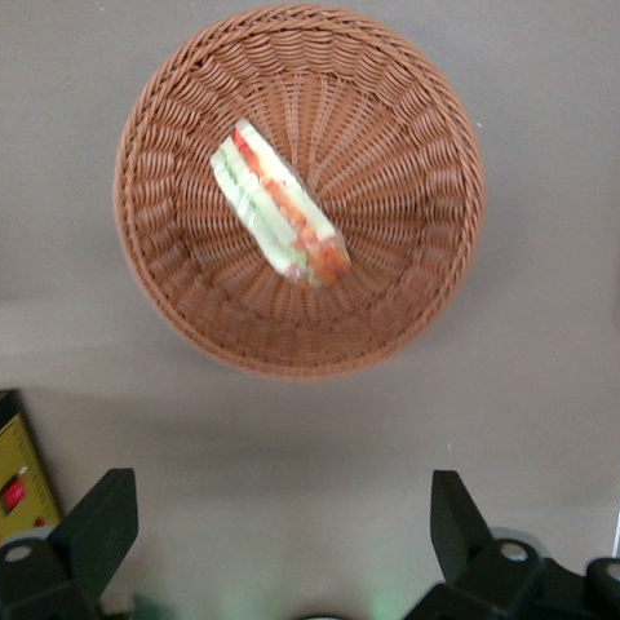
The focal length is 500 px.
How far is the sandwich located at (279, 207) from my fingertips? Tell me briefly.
Around 23.4 cm to the sandwich located at (279, 207).
